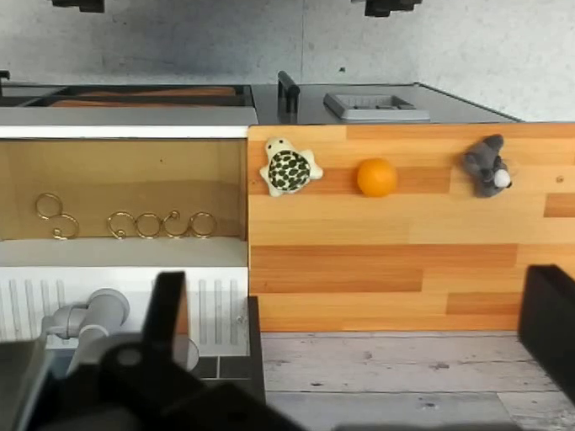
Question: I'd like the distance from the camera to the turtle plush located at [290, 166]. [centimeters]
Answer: approximately 67.4cm

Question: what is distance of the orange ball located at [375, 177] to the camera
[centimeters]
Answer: approximately 66.8cm

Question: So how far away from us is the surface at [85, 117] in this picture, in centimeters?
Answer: approximately 73.8cm

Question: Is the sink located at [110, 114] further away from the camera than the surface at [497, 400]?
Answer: yes

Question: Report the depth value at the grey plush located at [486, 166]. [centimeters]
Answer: approximately 66.4cm

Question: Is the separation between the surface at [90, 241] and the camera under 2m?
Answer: yes

